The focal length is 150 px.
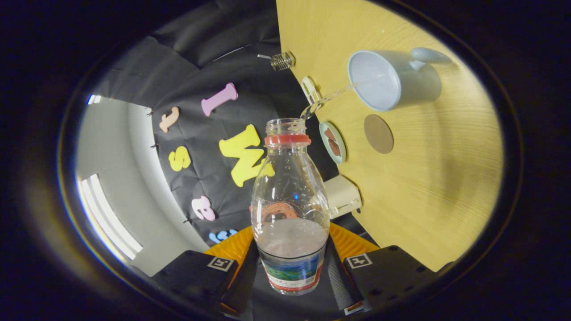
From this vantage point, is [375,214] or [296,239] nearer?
[296,239]

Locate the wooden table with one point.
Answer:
(424, 200)

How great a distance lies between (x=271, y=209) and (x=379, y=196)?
45.6 centimetres

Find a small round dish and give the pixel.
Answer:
(333,142)

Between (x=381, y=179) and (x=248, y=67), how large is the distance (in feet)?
3.40

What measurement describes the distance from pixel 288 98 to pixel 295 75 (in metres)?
0.17

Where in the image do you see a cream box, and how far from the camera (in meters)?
(342, 196), 0.534 meters

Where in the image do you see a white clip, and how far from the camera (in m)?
(310, 89), 0.518 m

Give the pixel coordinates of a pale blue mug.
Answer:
(388, 80)

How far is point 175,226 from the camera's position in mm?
1207

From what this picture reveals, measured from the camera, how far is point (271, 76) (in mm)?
742

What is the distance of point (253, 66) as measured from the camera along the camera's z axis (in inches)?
28.91

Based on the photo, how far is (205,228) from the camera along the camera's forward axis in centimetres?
105.7

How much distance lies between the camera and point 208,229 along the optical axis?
1054 millimetres

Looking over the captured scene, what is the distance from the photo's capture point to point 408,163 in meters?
0.20

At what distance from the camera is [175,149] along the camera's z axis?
94.8 centimetres

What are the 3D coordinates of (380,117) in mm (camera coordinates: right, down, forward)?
(178, -111, 231)

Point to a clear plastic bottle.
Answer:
(289, 196)

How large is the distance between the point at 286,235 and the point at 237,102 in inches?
37.05

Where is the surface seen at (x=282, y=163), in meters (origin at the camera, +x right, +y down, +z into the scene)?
(-0.004, -0.002, 0.090)

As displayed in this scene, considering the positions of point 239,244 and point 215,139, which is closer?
point 239,244

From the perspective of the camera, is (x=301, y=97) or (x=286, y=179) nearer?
(x=286, y=179)

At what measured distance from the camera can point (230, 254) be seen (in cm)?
7.9
